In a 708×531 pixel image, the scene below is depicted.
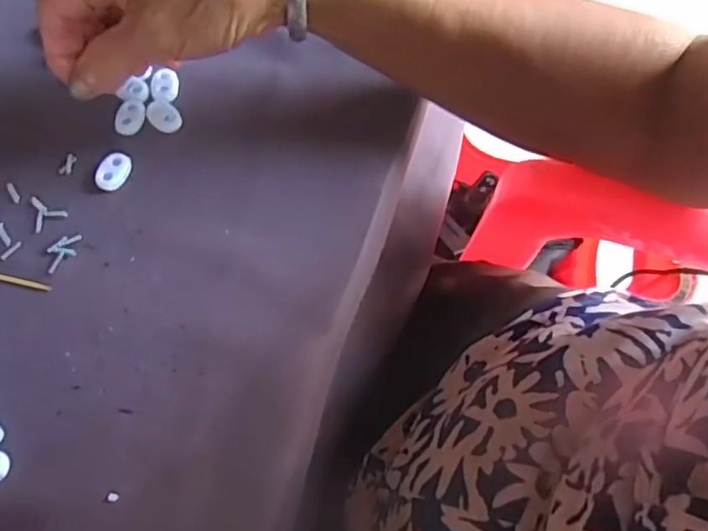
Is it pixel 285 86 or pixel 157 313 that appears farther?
pixel 285 86

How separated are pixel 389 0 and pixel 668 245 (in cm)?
22.0

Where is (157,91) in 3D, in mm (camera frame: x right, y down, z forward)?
(-113, -100, 364)

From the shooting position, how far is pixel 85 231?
1.081ft

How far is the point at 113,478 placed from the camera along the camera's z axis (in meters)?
0.28

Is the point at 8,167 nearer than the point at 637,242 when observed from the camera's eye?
Yes

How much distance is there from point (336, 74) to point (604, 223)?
184 mm

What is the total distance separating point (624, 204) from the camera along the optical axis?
1.227ft

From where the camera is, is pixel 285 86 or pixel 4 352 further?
pixel 285 86

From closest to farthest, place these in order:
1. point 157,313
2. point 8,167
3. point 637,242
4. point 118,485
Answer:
1. point 118,485
2. point 157,313
3. point 8,167
4. point 637,242

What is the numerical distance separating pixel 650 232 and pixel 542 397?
152mm

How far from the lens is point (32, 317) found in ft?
1.01

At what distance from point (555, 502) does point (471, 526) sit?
37mm

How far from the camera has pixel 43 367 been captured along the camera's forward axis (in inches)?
11.75

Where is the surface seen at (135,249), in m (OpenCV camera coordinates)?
(-0.114, -0.008, 0.327)

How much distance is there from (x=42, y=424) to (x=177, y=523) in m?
0.08

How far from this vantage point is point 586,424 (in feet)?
0.88

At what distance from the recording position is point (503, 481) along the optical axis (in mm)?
260

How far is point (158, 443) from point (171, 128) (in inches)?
6.90

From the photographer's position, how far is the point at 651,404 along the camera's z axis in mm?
249

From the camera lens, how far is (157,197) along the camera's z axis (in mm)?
342

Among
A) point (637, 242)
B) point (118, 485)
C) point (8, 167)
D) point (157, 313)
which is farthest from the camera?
point (637, 242)

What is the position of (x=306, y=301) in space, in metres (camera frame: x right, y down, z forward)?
(-0.024, 0.018, 0.319)
